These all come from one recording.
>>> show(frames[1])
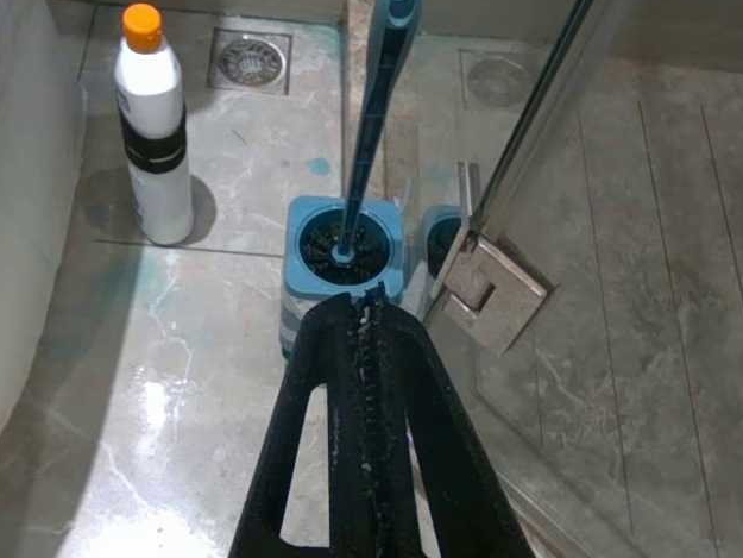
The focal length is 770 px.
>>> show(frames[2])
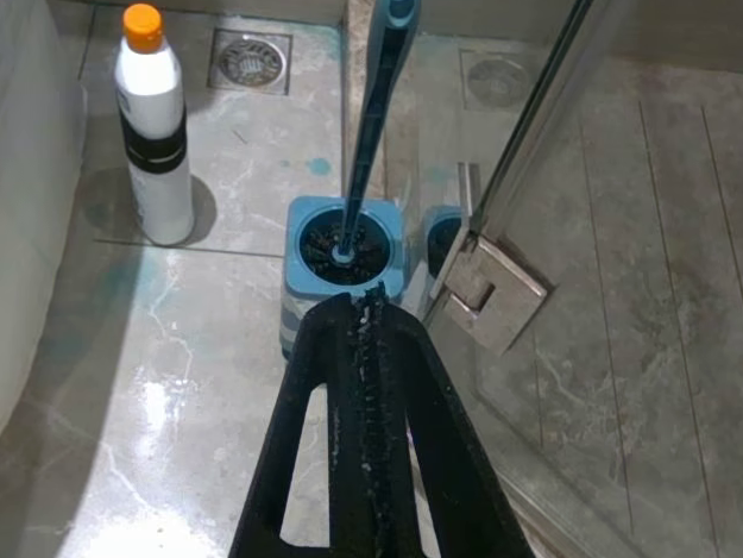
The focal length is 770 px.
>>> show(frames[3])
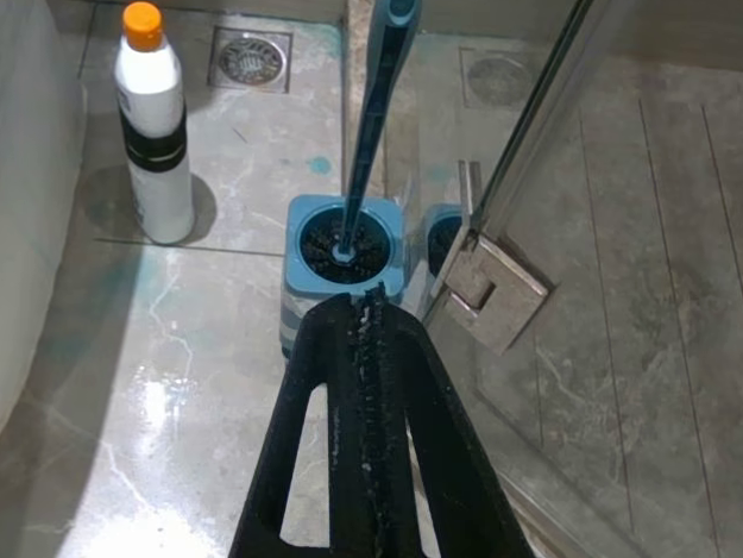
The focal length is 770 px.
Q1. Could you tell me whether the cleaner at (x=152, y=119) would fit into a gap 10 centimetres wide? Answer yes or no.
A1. yes

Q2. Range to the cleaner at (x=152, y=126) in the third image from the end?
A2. 68 centimetres

